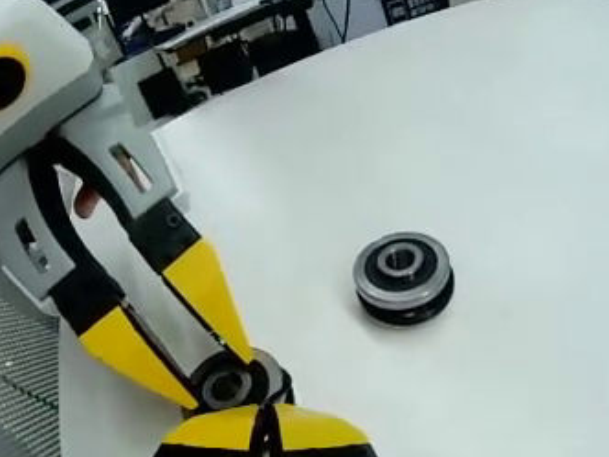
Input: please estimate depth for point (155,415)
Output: roughly 14.9 centimeters
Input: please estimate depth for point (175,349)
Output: roughly 18.0 centimeters
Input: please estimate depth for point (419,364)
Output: roughly 13.9 centimeters
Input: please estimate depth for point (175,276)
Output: roughly 13.2 centimeters
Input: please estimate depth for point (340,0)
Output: roughly 184.8 centimeters
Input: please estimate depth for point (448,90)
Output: roughly 33.5 centimeters
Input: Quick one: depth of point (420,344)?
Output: roughly 14.6 centimeters
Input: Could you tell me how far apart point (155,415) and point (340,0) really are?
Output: roughly 216.2 centimeters
